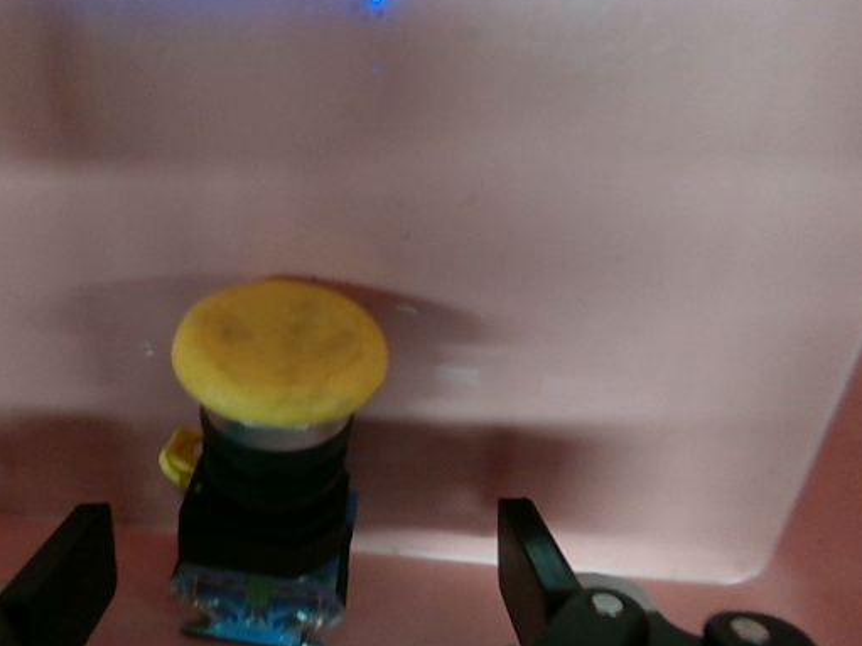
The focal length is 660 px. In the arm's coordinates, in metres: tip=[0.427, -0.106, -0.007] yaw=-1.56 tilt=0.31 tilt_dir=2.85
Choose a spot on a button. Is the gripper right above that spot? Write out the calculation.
Button: pixel (297, 577)
Where the gripper would land: (307, 511)
Gap right in the image ≈ 0.003 m
Gap up in the image ≈ 0.011 m (as if seen from straight overhead; perspective puts the point's pixel below the landing spot)
Image right, in the arm's axes = (cos(yaw), sin(yaw)) = (cos(-1.56), sin(-1.56)) = (0.011, -1.000)
Image up, in the arm's axes = (-sin(yaw), cos(yaw)) = (1.000, 0.011)
Move = gap right × image right + gap up × image up = 0.003 × (0.011, -1.000) + 0.011 × (1.000, 0.011) = (0.011, -0.003) m
New position = tip + move = (0.427, -0.106) + (0.011, -0.003) = (0.438, -0.109) m
Length of the move = √(0.011² + (-0.003)²) = 0.011 m
Lined up (within 0.02 m)? 0.011 < 0.02, so yes
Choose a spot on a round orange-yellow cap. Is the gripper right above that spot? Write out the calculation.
Round orange-yellow cap: pixel (280, 353)
Where the gripper would land: (307, 511)
Gap right in the image ≈ 0.002 m
Gap up in the image ≈ 0.059 m
Image right, in the arm's axes = (cos(yaw), sin(yaw)) = (cos(-1.56), sin(-1.56)) = (0.011, -1.000)
Image up, in the arm's axes = (-sin(yaw), cos(yaw)) = (1.000, 0.011)
Move = gap right × image right + gap up × image up = 0.002 × (0.011, -1.000) + 0.059 × (1.000, 0.011) = (0.059, -0.001) m
New position = tip + move = (0.427, -0.106) + (0.059, -0.001) = (0.486, -0.107) m
Length of the move = √(0.059² + (-0.001)²) = 0.059 m
Lined up (within 0.02 m)? 0.059 ≥ 0.02, so no
